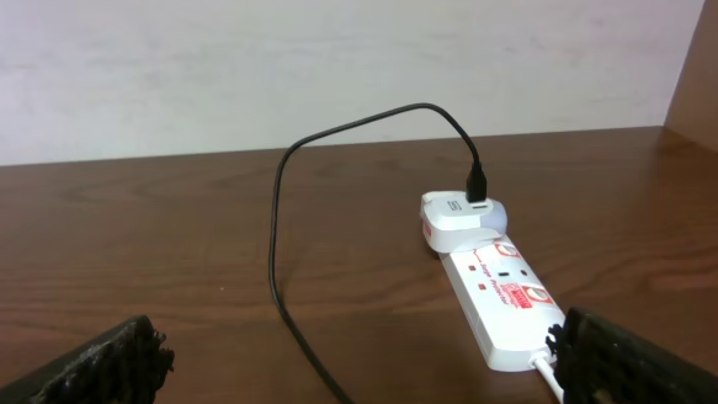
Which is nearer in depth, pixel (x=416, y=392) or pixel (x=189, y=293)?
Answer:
Pixel (x=416, y=392).
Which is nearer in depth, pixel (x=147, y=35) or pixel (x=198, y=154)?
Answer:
Pixel (x=147, y=35).
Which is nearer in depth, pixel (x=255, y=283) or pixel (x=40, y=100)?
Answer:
Pixel (x=255, y=283).
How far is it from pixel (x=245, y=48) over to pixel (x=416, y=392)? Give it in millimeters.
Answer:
468 millimetres.
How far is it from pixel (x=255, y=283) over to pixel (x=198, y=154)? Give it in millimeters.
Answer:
321 millimetres.
